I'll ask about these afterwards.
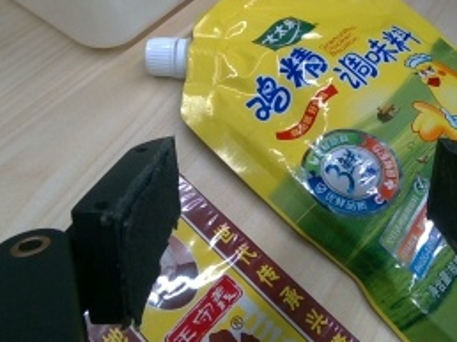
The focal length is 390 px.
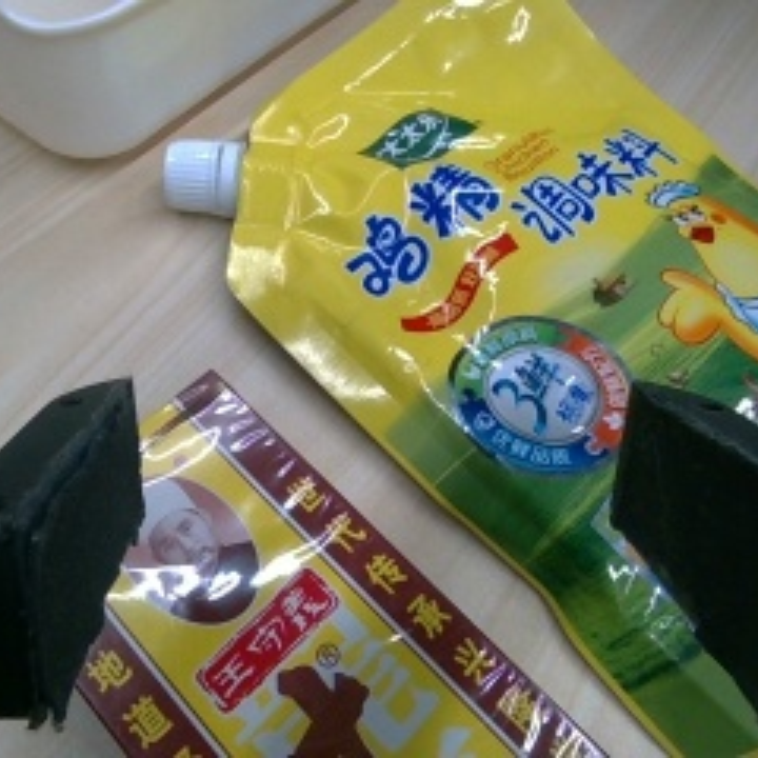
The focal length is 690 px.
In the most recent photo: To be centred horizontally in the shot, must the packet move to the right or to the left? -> Left.
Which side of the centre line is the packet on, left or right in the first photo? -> Right.
